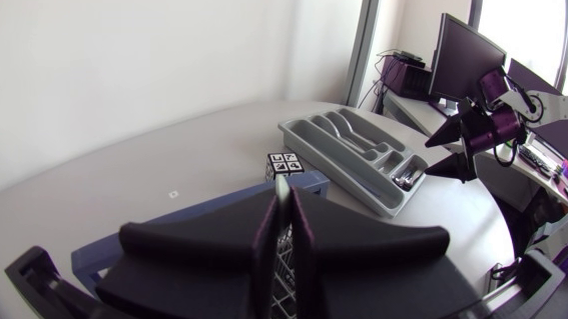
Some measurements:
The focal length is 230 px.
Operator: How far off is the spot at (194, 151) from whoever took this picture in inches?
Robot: 20.9 inches
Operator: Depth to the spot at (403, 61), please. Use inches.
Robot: 43.2 inches
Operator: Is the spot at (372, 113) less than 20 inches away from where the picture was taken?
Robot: no
